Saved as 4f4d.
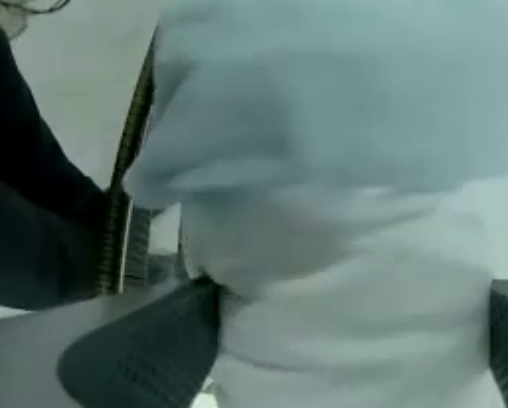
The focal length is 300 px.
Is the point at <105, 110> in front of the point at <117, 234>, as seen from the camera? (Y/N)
N.

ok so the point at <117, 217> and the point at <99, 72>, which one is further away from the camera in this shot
The point at <99, 72>.

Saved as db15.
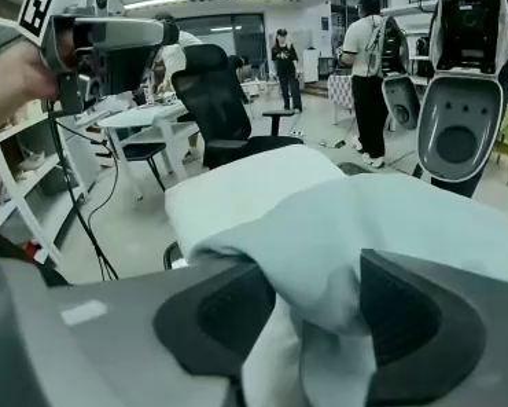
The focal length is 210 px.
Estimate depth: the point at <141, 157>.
188.1 cm.

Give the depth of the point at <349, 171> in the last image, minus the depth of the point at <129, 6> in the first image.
-45.9 cm.

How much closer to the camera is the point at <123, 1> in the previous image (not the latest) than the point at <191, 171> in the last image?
128.7 cm.

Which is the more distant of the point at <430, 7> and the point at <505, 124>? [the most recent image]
The point at <430, 7>.

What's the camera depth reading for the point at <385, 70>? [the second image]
108.7 cm.

